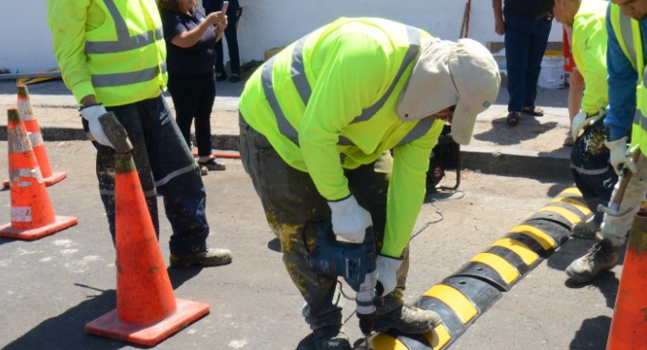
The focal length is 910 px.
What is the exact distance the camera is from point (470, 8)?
385 inches

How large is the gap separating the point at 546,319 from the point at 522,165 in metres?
2.71

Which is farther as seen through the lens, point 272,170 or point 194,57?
point 194,57

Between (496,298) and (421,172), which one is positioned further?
(496,298)

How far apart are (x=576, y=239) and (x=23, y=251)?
333 cm

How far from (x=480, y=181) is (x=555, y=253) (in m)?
1.71

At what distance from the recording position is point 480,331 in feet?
13.5

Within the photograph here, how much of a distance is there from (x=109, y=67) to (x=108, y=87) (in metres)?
0.10

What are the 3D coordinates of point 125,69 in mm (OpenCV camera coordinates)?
(-991, -529, 4748)

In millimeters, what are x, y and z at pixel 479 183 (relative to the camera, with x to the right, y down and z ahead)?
(1144, 58, 6621)

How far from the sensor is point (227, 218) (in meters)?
6.12

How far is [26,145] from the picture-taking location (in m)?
6.16

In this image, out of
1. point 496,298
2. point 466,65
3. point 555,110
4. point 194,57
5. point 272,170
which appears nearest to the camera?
point 466,65

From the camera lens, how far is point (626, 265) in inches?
115

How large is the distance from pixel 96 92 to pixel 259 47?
660 cm

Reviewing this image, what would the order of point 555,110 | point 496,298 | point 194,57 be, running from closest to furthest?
point 496,298 → point 194,57 → point 555,110

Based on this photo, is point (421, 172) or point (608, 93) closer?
point (421, 172)

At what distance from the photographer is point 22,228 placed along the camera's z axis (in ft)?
19.8

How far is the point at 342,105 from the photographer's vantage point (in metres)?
3.21

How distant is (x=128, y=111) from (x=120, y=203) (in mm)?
676

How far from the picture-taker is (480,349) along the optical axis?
394 cm

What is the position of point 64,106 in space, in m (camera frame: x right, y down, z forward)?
(-2.77, -0.73, 10.21)

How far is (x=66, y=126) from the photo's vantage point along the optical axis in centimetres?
908
